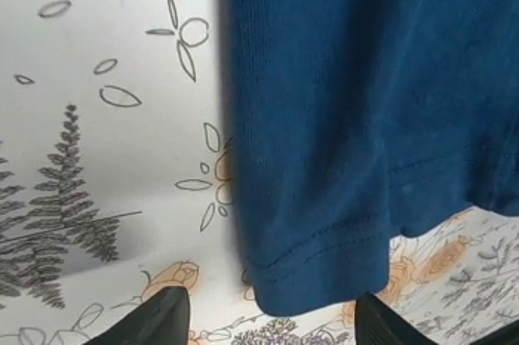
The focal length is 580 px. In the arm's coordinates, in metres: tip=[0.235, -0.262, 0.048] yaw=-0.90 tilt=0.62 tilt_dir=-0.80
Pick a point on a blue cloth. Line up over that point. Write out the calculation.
Blue cloth: at (447, 31)
Going straight down, the gripper lands at: (205, 229)
Gap right in the image ≈ 0.072 m
Gap up in the image ≈ 0.044 m
Image right, in the arm's axes = (cos(yaw), sin(yaw)) = (cos(-0.90), sin(-0.90)) = (0.622, -0.783)
Image up, in the arm's axes = (-sin(yaw), cos(yaw)) = (0.783, 0.622)
Move = gap right × image right + gap up × image up = 0.072 × (0.622, -0.783) + 0.044 × (0.783, 0.622) = (0.079, -0.029) m
Goal = tip + move = (0.235, -0.262) + (0.079, -0.029) = (0.314, -0.291) m
Distance to move = √(0.079² + (-0.029)²) = 0.084 m
Lined up before moving (within 0.02 m)? 0.084 ≥ 0.02, so no
